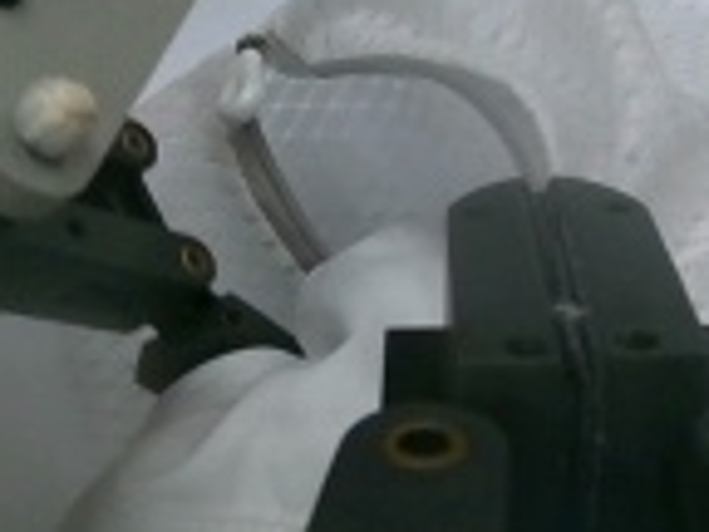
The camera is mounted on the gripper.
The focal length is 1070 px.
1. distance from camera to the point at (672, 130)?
16.9 centimetres
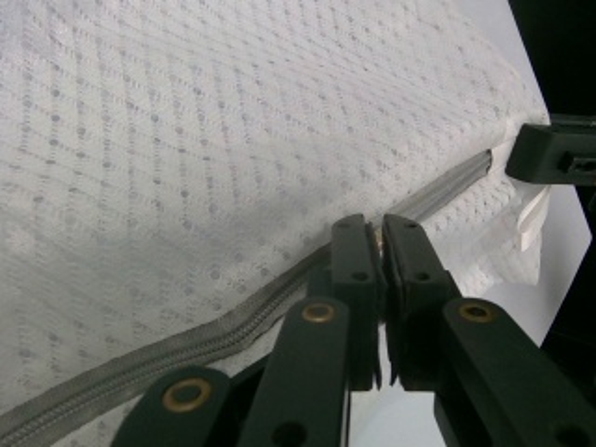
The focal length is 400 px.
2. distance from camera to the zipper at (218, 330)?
10.1 centimetres
